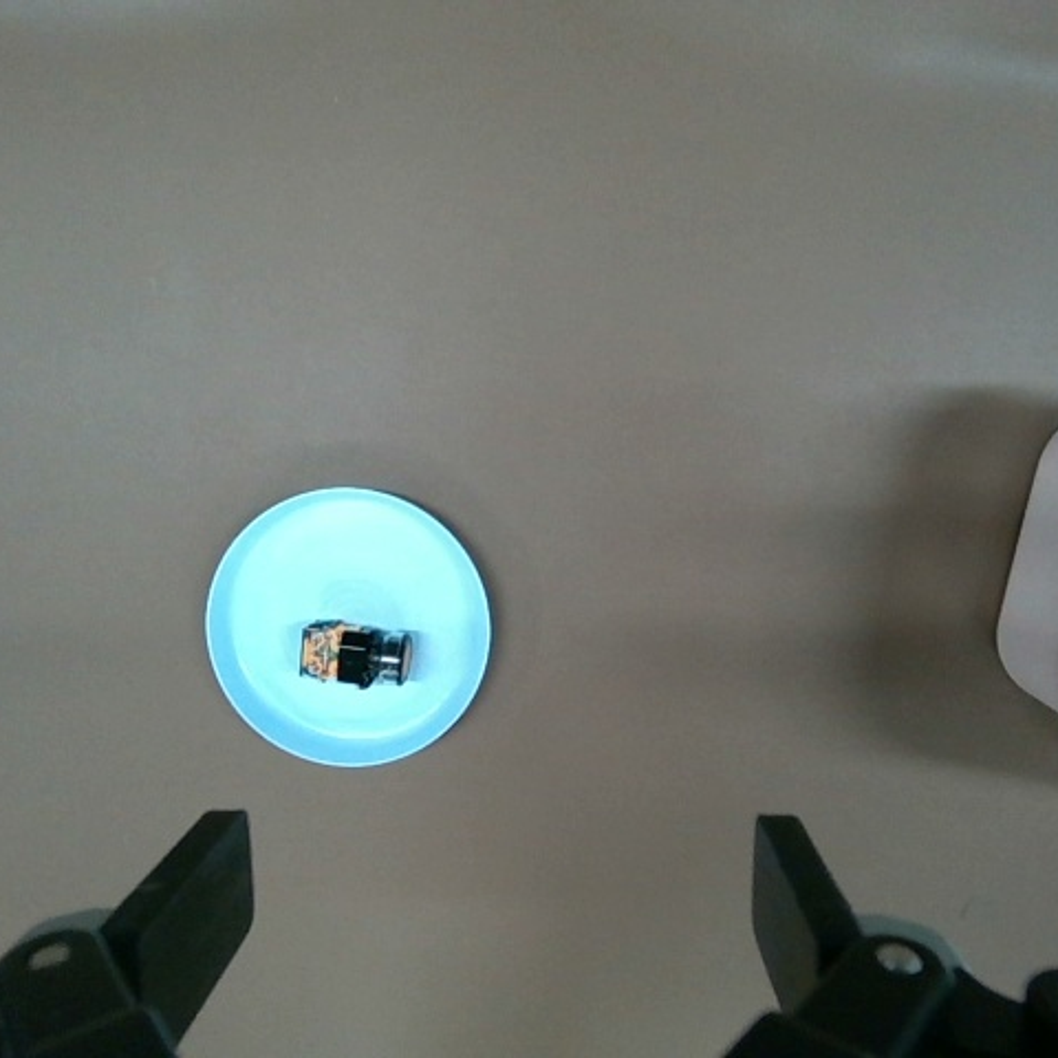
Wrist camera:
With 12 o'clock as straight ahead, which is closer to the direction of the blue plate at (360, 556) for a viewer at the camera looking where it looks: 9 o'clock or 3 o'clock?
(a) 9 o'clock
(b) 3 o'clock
(a)
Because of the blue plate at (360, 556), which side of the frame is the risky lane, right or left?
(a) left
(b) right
(a)
